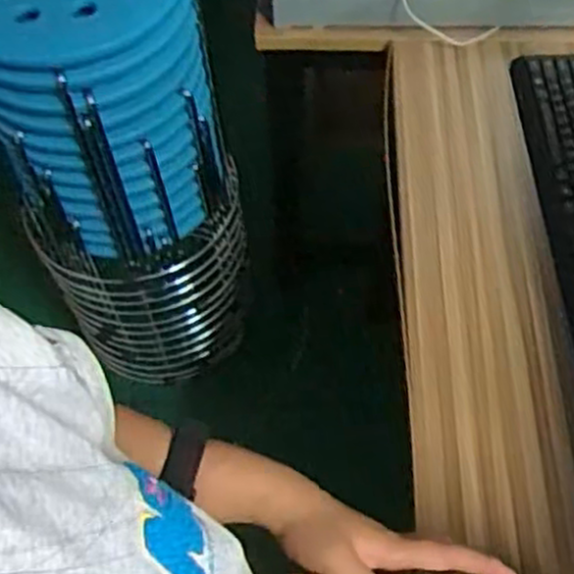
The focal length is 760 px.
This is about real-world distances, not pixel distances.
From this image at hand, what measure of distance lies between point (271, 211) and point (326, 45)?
508 mm

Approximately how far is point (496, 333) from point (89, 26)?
0.64 metres

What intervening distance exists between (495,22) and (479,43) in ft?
0.26

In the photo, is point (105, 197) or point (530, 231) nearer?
point (530, 231)

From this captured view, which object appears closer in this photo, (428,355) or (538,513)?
(538,513)

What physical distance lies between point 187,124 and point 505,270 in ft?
1.74

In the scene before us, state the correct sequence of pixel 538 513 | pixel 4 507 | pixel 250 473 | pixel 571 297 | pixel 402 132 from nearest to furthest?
1. pixel 4 507
2. pixel 250 473
3. pixel 538 513
4. pixel 571 297
5. pixel 402 132

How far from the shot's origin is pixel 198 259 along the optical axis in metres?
1.37

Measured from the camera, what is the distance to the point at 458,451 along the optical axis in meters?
0.84

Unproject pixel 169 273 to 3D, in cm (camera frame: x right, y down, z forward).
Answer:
(-20.6, -2.5, 134.7)

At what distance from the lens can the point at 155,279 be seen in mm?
1353

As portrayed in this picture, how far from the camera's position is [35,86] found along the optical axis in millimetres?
976

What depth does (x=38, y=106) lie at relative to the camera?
101.1 centimetres

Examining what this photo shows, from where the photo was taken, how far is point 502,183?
0.99 metres

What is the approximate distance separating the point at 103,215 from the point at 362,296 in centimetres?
63.9

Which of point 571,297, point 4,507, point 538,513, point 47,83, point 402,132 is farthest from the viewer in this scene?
point 402,132

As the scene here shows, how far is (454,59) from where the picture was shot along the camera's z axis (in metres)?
1.05

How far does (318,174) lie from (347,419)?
55.2 cm

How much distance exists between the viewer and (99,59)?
3.163 feet

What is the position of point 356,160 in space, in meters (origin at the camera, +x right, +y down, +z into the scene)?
(0.136, -0.247, 1.474)

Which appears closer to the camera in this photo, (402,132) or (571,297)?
(571,297)

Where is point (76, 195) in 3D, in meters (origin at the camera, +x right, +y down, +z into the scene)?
(-0.324, -0.141, 1.179)

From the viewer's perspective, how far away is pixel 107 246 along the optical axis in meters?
1.29
